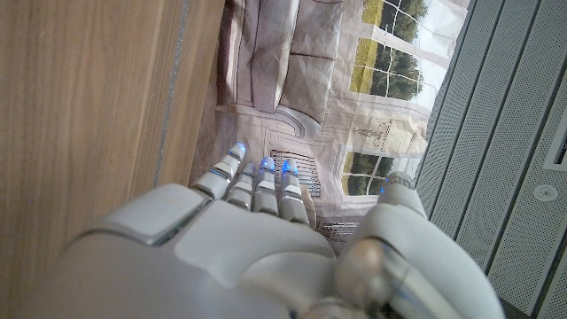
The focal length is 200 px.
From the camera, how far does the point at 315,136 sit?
2.321 feet

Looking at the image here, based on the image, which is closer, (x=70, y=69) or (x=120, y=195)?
(x=70, y=69)

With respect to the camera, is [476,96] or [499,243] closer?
[499,243]

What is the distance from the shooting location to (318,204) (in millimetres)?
679

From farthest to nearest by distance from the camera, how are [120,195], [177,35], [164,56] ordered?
[177,35]
[164,56]
[120,195]

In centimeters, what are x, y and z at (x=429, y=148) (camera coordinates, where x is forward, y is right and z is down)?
(149.7, 108.1, -12.7)

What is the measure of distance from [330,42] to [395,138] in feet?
1.22

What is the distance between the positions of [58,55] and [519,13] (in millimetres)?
2081

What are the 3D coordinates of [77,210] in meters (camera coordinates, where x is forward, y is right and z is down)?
(0.206, -0.220, 0.043)

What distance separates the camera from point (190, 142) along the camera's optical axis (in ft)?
1.83

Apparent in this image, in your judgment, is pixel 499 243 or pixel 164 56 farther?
pixel 499 243

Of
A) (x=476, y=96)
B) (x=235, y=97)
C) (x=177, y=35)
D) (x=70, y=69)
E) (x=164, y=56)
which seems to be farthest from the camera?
(x=476, y=96)

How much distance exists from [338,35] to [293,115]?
0.27 metres

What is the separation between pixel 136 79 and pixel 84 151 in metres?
0.11

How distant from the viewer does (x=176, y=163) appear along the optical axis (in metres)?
0.48

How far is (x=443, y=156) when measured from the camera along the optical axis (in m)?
1.41

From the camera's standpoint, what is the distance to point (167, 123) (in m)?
0.38

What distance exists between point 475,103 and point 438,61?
2.971 feet

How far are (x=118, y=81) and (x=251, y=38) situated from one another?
0.51 meters

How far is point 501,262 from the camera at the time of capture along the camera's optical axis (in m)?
1.02

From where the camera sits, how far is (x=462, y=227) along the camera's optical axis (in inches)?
47.63

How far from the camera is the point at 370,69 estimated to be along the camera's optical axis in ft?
2.09

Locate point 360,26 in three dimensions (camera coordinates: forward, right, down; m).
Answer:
(0.617, 0.229, -0.407)
